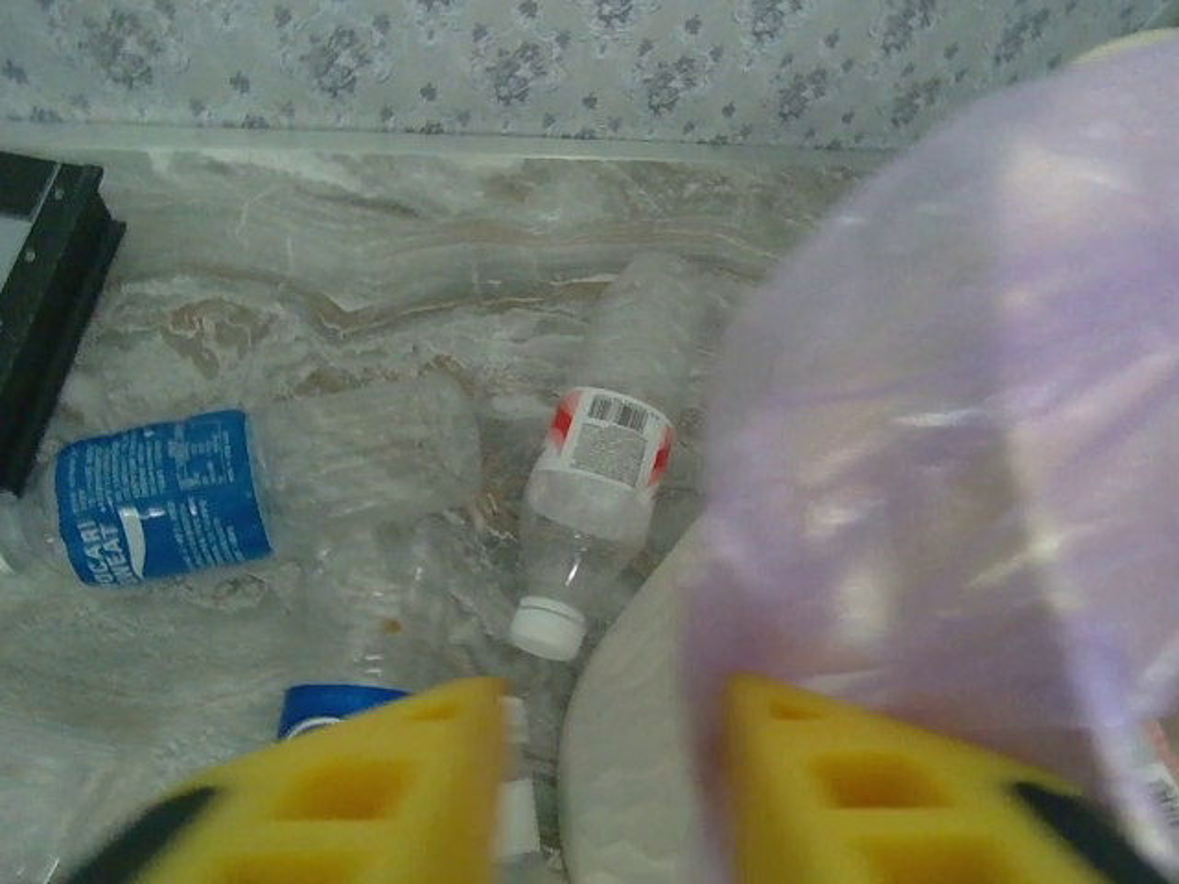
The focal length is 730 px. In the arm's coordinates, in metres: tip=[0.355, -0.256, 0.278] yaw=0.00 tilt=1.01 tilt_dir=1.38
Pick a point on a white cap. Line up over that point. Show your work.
White cap: pixel (546, 627)
Spot straight below the gripper: (437, 821)
Offset right in the picture ≈ 0.041 m
Offset up in the picture ≈ 0.084 m
Picture right, in the arm's axes = (cos(yaw), sin(yaw)) = (cos(0.00), sin(0.00)) = (1.000, 0.000)
Picture up, in the arm's axes = (-sin(yaw), cos(yaw)) = (0.000, 1.000)
Move = offset right × picture right + offset up × picture up = 0.041 × (1.000, 0.000) + 0.084 × (0.000, 1.000) = (0.041, 0.084) m
New position = tip + move = (0.355, -0.256) + (0.041, 0.084) = (0.396, -0.172) m
Distance to move = √(0.041² + 0.084²) = 0.093 m
Lined up before the move (within 0.02 m)? 0.093 ≥ 0.02, so no
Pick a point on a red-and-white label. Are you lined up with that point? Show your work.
Red-and-white label: pixel (608, 437)
Spot straight below the gripper: (437, 821)
Offset right in the picture ≈ 0.056 m
Offset up in the picture ≈ 0.160 m
Picture right, in the arm's axes = (cos(yaw), sin(yaw)) = (cos(0.00), sin(0.00)) = (1.000, 0.000)
Picture up, in the arm's axes = (-sin(yaw), cos(yaw)) = (0.000, 1.000)
Move = offset right × picture right + offset up × picture up = 0.056 × (1.000, 0.000) + 0.160 × (0.000, 1.000) = (0.056, 0.160) m
New position = tip + move = (0.355, -0.256) + (0.056, 0.160) = (0.411, -0.096) m
Distance to move = √(0.056² + 0.160²) = 0.170 m
Lined up (within 0.02 m)? 0.170 ≥ 0.02, so no
